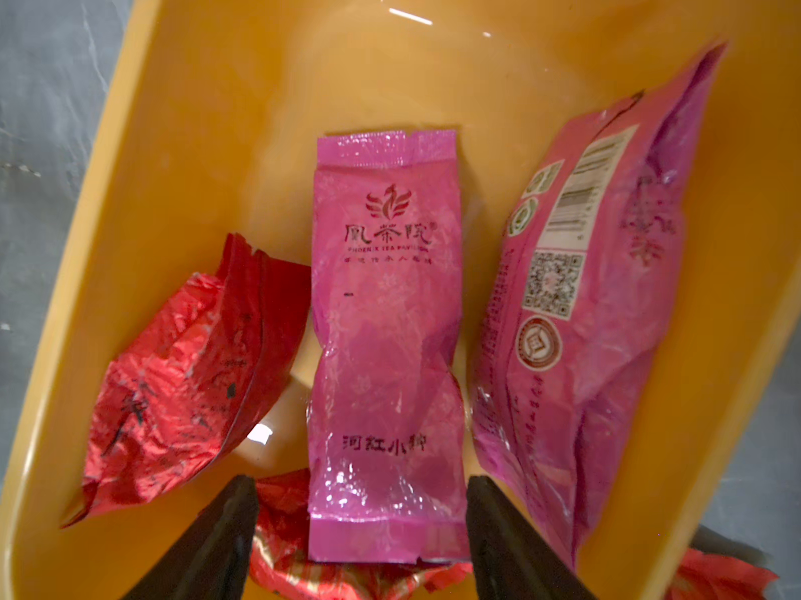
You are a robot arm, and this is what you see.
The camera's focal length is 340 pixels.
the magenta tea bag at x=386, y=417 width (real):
4.2 centimetres
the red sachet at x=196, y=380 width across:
4.4 centimetres
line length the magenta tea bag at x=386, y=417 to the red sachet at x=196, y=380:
5.6 centimetres
